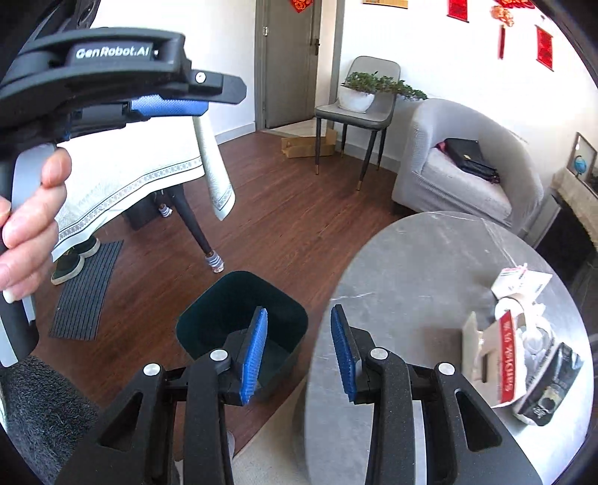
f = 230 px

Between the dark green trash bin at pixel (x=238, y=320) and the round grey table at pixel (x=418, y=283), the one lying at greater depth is the dark green trash bin.
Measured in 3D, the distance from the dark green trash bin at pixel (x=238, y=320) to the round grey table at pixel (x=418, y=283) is 52.8 cm.
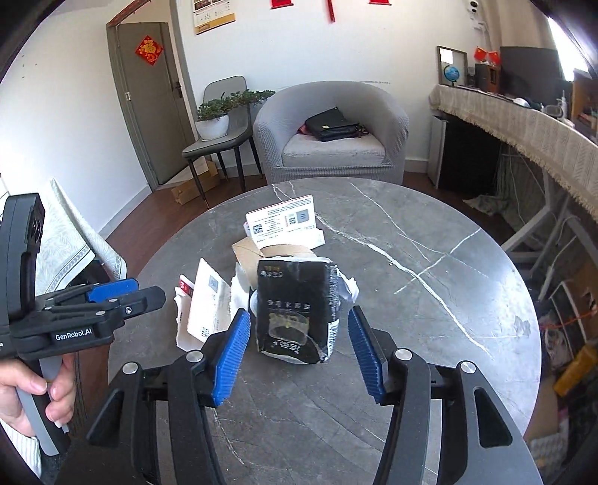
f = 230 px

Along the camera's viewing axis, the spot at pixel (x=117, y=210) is 162.6 cm out.
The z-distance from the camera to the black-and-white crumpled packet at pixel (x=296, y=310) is 14.7 cm.
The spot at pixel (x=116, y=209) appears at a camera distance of 161.6 cm.
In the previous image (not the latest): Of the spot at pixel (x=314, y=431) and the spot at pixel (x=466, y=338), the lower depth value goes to the spot at pixel (x=314, y=431).
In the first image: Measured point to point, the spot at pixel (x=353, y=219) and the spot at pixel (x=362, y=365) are 108.0 cm apart.
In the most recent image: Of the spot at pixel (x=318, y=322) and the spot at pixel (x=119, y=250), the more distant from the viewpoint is the spot at pixel (x=119, y=250).
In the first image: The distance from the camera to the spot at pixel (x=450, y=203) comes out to 84.4 cm.
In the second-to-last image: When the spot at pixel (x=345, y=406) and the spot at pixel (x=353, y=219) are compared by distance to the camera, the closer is the spot at pixel (x=345, y=406).
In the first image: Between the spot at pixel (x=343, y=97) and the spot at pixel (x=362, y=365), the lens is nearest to the spot at pixel (x=362, y=365).
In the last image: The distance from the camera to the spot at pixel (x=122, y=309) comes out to 12.0 cm.
